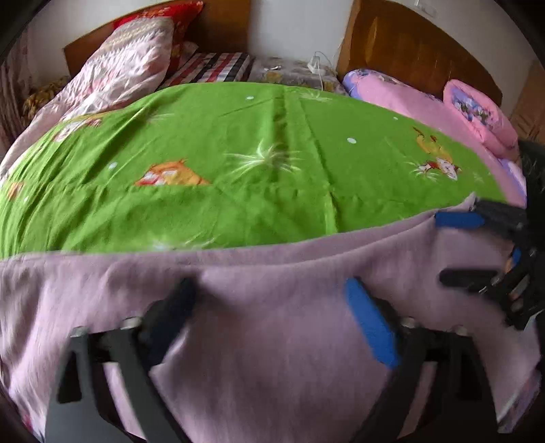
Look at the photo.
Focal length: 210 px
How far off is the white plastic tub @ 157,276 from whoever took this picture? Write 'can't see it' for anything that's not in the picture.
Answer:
can't see it
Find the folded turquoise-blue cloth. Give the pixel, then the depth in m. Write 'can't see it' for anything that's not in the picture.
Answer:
can't see it
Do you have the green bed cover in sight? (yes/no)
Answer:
yes
